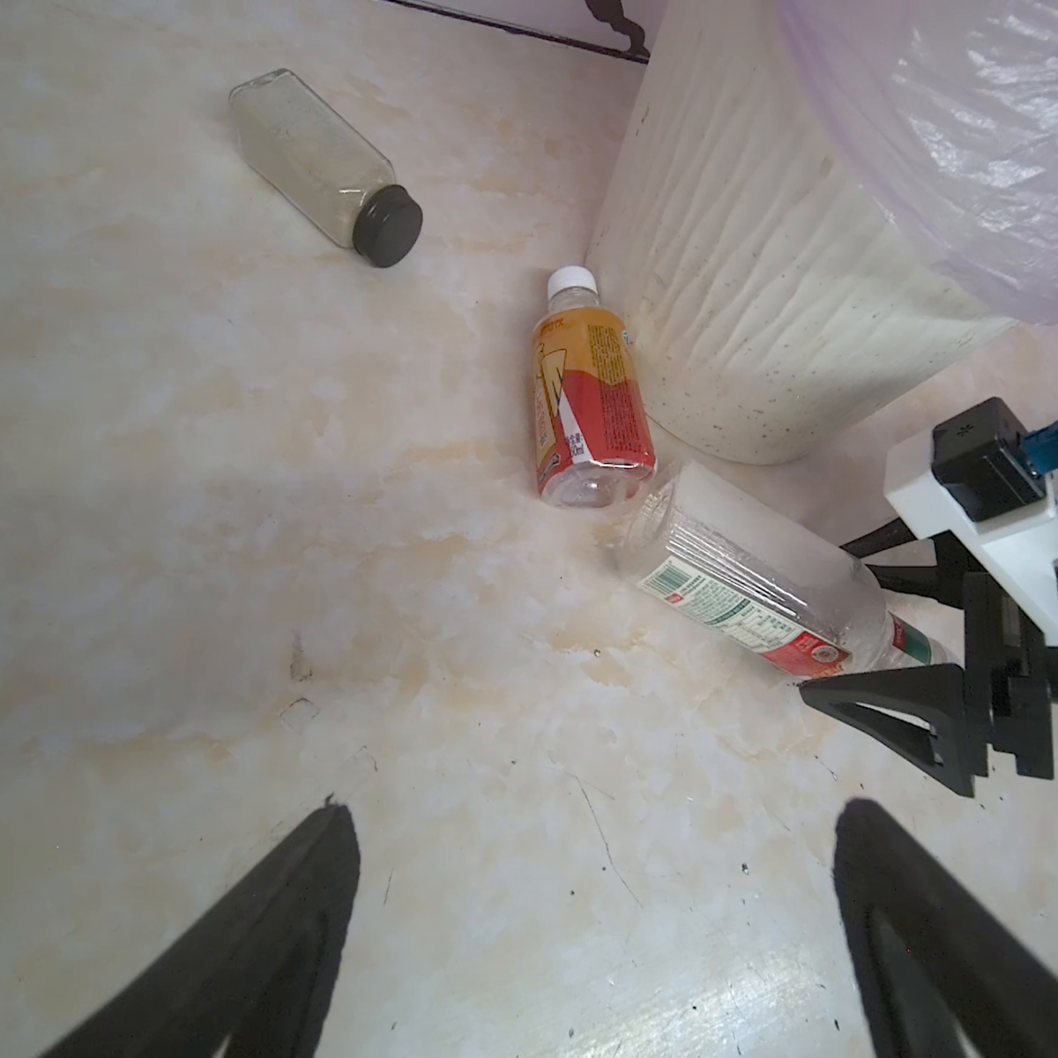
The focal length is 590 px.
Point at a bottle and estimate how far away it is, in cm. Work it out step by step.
Location: (308, 152)
Endpoints: (291, 202), (356, 131)
Span in the image = √((356 − 291)² + (202 − 131)²) = 96 px
True span ≈ 5.2 cm
Depth = focal length × true span / span in the image = 590 × 5.2 / 96 = 32.0 cm
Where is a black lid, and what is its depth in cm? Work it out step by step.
Location: (390, 218)
Endpoints: (364, 256), (409, 196)
Span in the image = √((409 − 364)² + (256 − 196)²) = 75 px
True span ≈ 4.0 cm
Depth = focal length × true span / span in the image = 590 × 4.0 / 75 = 31.5 cm
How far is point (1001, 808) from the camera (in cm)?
35.7
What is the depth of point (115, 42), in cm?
35.0
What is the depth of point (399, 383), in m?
0.329
